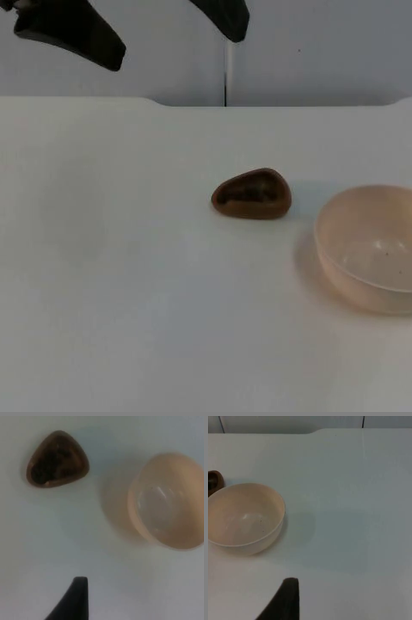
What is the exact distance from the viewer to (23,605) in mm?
340

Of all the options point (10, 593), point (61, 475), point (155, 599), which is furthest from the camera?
point (155, 599)

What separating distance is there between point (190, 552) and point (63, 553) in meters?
0.223

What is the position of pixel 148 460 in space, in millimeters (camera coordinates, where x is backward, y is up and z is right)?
(-372, 80, 66)

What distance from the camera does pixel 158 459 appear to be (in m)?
0.381

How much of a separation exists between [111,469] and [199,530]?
167 mm

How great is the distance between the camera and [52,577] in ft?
1.183

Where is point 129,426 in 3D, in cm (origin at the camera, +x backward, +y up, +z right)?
(-45.5, 15.7, 4.8)

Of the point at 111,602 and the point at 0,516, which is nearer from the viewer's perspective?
the point at 0,516

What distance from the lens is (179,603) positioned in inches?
16.87

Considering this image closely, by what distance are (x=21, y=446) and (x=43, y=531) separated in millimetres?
128

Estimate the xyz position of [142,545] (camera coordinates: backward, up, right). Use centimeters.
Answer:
(-42.2, -4.5, 6.6)

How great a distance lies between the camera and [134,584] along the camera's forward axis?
404mm

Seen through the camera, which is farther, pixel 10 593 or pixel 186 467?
pixel 186 467

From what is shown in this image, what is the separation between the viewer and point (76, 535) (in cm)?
38.4

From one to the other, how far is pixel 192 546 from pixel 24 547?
0.776 ft

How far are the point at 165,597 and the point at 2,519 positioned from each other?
0.276 metres

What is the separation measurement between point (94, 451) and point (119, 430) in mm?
65

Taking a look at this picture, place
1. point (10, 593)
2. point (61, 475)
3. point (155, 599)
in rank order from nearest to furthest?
point (10, 593) → point (61, 475) → point (155, 599)

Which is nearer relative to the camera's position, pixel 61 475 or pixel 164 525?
pixel 61 475

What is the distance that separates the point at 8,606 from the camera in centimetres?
33.3

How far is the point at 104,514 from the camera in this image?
16.03 inches

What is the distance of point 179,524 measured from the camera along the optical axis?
42.8cm
